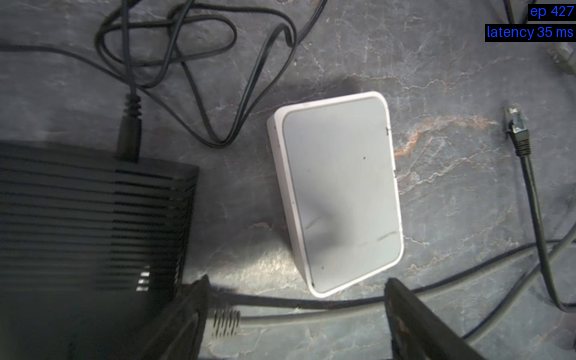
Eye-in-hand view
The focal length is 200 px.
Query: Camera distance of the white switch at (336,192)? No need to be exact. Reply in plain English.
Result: Depth: 0.12 m.
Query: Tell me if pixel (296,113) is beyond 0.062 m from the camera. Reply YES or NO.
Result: YES
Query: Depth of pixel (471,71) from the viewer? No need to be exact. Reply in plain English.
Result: Its depth is about 0.17 m.
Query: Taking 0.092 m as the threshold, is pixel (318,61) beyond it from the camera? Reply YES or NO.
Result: YES
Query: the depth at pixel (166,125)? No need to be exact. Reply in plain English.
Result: About 0.11 m.
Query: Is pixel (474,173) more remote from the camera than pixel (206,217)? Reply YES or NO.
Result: YES
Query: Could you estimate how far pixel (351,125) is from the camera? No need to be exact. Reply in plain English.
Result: The depth is 0.12 m.
